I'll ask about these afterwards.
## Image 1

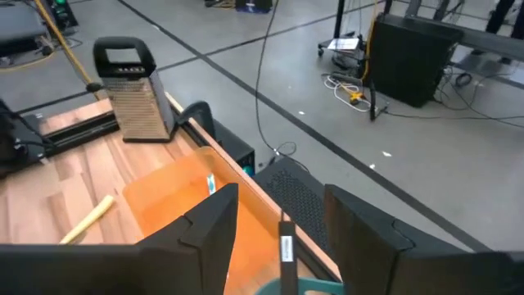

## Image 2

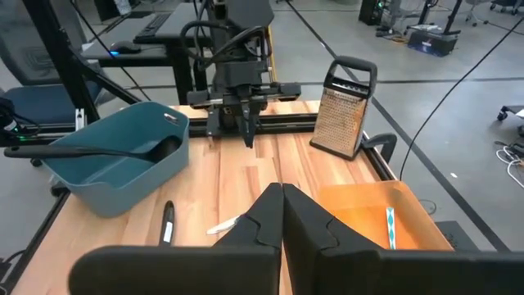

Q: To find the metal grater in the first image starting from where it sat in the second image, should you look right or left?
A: left
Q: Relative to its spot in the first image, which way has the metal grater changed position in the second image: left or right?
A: right
